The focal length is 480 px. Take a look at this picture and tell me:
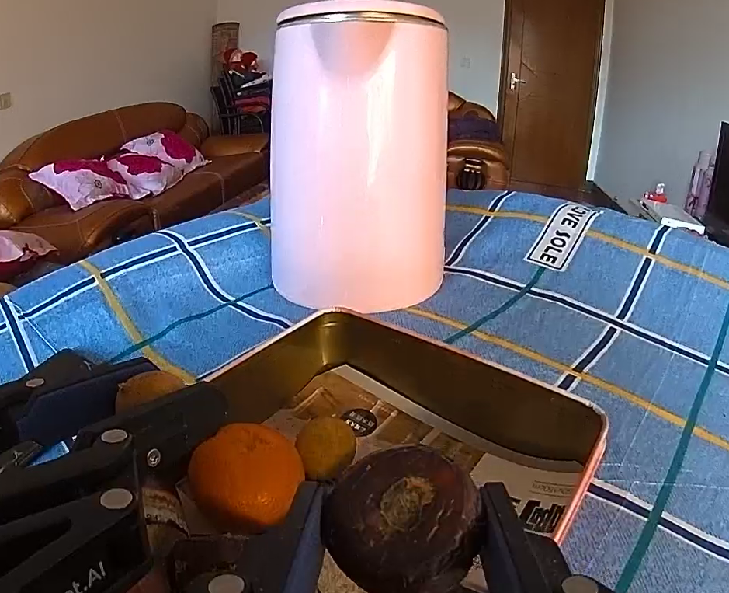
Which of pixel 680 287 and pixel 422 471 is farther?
pixel 680 287

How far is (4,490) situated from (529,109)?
14.591 ft

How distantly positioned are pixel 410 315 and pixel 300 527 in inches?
9.94

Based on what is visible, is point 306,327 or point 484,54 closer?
point 306,327

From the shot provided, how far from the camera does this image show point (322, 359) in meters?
0.256

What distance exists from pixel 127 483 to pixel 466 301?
0.961 ft

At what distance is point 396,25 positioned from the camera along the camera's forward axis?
0.854 feet

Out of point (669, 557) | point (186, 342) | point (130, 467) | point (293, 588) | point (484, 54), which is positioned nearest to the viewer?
point (293, 588)

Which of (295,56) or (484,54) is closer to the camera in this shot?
(295,56)

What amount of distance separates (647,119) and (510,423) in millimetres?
3429

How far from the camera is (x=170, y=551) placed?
13.2cm

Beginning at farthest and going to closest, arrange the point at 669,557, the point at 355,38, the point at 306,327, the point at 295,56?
the point at 295,56 → the point at 355,38 → the point at 306,327 → the point at 669,557

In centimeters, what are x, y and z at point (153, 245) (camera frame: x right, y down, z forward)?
(-17.7, -4.7, 37.4)

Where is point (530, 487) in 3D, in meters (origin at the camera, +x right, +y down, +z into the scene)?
(0.072, 0.081, 0.185)

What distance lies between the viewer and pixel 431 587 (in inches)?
3.45

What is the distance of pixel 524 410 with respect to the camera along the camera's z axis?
19.5cm

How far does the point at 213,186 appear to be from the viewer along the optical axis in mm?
2530

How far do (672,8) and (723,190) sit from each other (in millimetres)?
1632

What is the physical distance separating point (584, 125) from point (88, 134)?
3.894 meters

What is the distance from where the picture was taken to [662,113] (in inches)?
98.52

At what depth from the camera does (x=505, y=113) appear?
3.919 m

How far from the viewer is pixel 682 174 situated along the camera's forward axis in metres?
2.248

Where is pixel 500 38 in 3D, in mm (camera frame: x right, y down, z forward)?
(1115, -2296, 3615)
